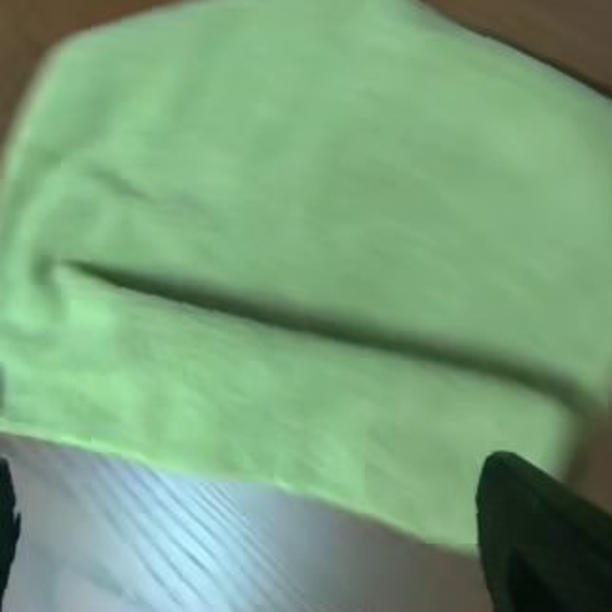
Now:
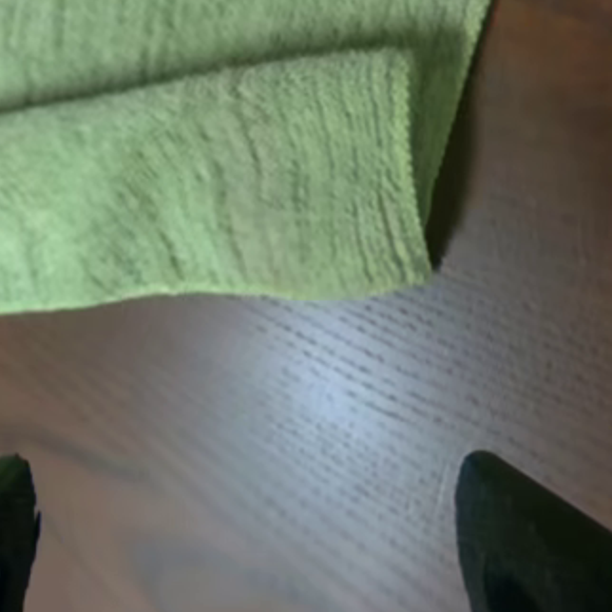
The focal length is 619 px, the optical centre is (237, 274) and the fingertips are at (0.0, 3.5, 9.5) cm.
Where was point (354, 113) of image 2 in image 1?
[511, 426]
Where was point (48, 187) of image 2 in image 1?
[213, 377]
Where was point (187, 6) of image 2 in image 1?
[381, 289]
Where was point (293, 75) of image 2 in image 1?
[476, 386]
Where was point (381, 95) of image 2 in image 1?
[542, 428]
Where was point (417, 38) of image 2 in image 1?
[575, 398]
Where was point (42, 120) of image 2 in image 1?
[233, 326]
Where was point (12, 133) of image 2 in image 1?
[191, 322]
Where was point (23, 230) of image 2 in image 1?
[157, 394]
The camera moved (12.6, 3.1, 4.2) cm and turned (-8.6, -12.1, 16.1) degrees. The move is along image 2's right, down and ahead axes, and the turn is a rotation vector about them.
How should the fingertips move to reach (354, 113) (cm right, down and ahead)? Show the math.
Match in image 1: (511, 426)
Lens distortion: small
With the camera's turn undone = (511, 426) rotated by (8.6, 12.1, -16.1) degrees = (702, 235)
Parallax in x = 702 − 354 = 348 px
Pixels from centre = 702 − 237 = 465 px
Depth = (focal length × move right − pixels from centre × move ahead) / parallax = (619 × 12.6 − 465 × 4.2) / 348 = (7799.4 − 1953) / 348 = 5846.4 / 348 = 16.8 cm
Right of the camera = (x − centre x) × depth / focal length = (354 − 237) × 16.8 / 619 = 3.2 cm
Down from the camera = (y − centre y) × depth / focal length = (113 − 274) × 16.8 / 619 = -4.4 cm
From the fingertips = (right, down, depth) − fingertips = (3.2, -4.4, 16.8) − (0.0, 3.5, 9.5) = (3.2, -7.9, 7.3) cm
Between the fingers? no
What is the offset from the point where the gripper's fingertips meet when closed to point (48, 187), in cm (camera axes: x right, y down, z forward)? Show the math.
Match in image 1: (213, 377)
Lens distortion: small
With the camera's turn undone = (213, 377) rotated by (8.6, 12.1, -16.1) degrees = (360, 269)
Parallax in x = 360 − 48 = 312 px
Pixels from centre = 360 − 237 = 123 px
Depth = (focal length × move right − pixels from centre × move ahead) / parallax = (619 × 12.6 − 123 × 4.2) / 312 = (7799.4 − 516.6) / 312 = 7282.8 / 312 = 23.3 cm
Right of the camera = (x − centre x) × depth / focal length = (48 − 237) × 23.3 / 619 = -7.1 cm
Down from the camera = (y − centre y) × depth / focal length = (187 − 274) × 23.3 / 619 = -3.3 cm
From the fingertips = (right, down, depth) − fingertips = (-7.1, -3.3, 23.3) − (0.0, 3.5, 9.5) = (-7.1, -6.8, 13.8) cm
Between the fingers? no
